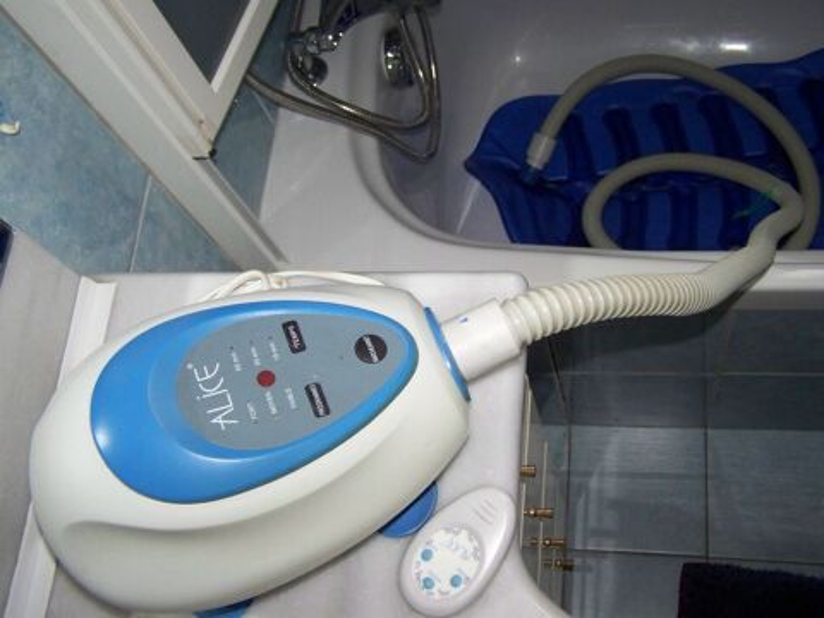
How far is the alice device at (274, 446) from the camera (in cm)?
53.3
